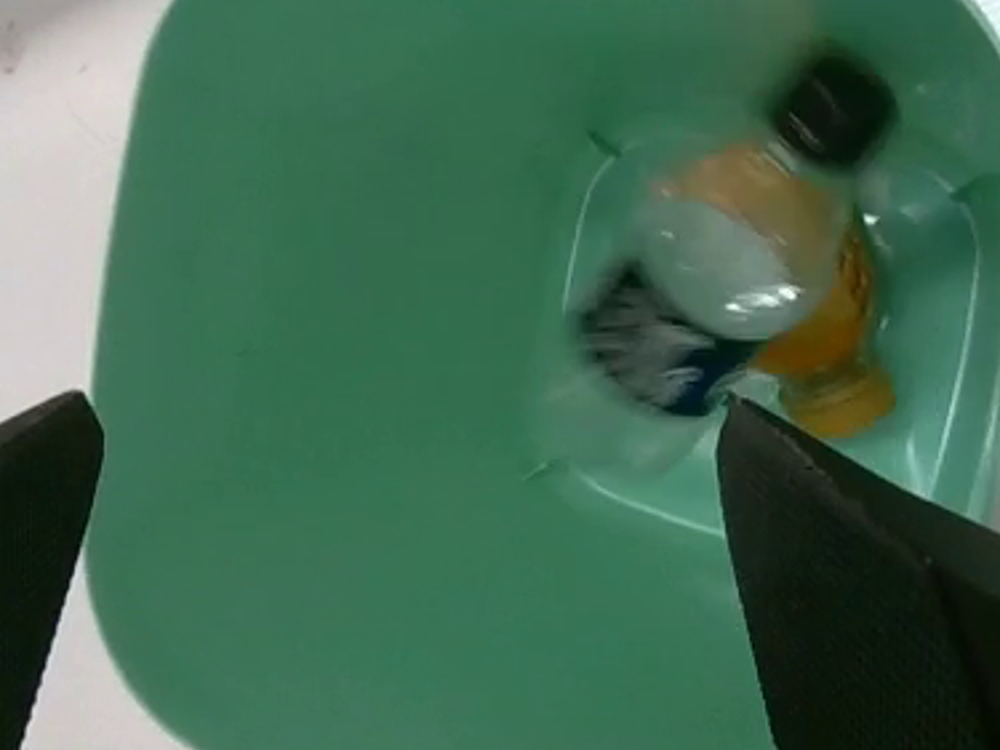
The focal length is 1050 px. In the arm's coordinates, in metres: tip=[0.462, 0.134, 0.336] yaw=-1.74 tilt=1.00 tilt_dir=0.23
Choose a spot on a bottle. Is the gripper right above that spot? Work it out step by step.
Bottle: pixel (681, 334)
Going straight down, the gripper lands at: (836, 349)
Gap right in the picture ~ -0.020 m
Gap up in the picture ~ 0.008 m
Picture right, in the arm's axes = (cos(yaw), sin(yaw)) = (cos(-1.74), sin(-1.74)) = (-0.168, -0.986)
Picture up, in the arm's axes = (-sin(yaw), cos(yaw)) = (0.986, -0.168)
Move = gap right * picture right + gap up * picture up = -0.020 * (-0.168, -0.986) + 0.008 * (0.986, -0.168) = (0.011, 0.018) m
Target = tip + move = (0.462, 0.134) + (0.011, 0.018) = (0.473, 0.152) m
Length of the move = sqrt(0.011**2 + 0.018**2) = 0.021 m
Lined up (within 0.02 m)? 0.021 >= 0.02, so no
